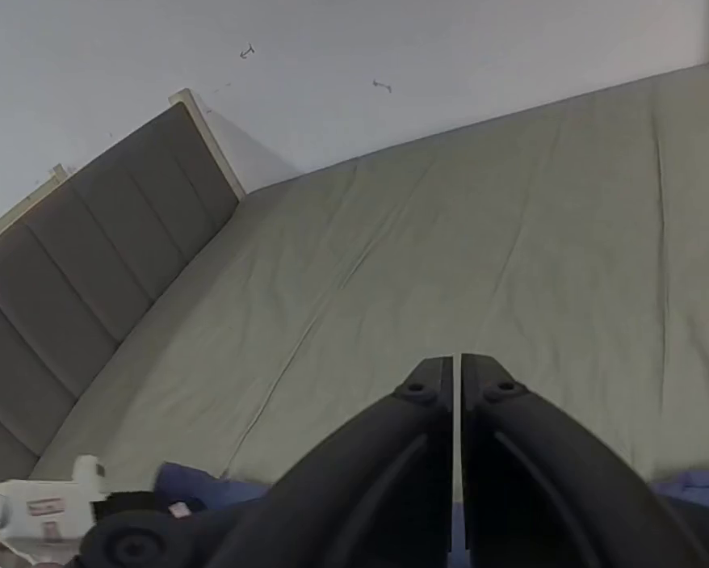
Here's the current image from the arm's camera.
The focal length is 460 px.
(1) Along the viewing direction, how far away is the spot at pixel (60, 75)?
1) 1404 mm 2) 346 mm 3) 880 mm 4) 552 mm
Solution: 1
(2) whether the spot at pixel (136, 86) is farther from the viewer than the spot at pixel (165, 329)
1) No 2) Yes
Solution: 2
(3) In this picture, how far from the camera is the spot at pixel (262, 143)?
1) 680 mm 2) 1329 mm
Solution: 2
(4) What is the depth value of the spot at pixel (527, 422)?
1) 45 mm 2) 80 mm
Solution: 2
